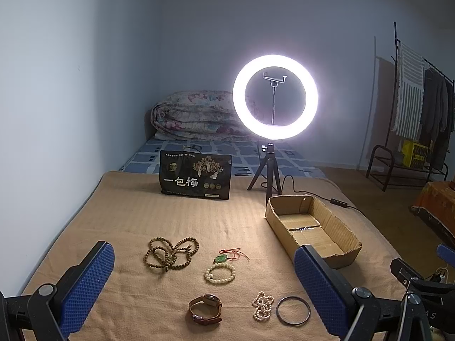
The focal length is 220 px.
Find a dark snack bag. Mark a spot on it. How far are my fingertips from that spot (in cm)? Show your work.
Where the fingertips would meet: pixel (201, 239), depth ~ 13.1 cm
Dark snack bag: pixel (196, 175), depth ~ 69.9 cm
Forward = object depth - fingertip depth = 69.9 - 13.1 = 56.8 cm
Right of the fingertips ~ -1.8 cm
Down from the fingertips ~ -5.8 cm
Distance = sqrt(forward**2 + right**2 + down**2) = sqrt(56.8**2 + (-1.8)**2 + (-5.8)**2) = 57.1 cm
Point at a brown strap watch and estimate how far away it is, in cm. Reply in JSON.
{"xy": [205, 310], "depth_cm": 34.2}
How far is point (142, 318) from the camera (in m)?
0.32
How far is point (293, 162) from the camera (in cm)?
113.1
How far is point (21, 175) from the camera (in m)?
0.35
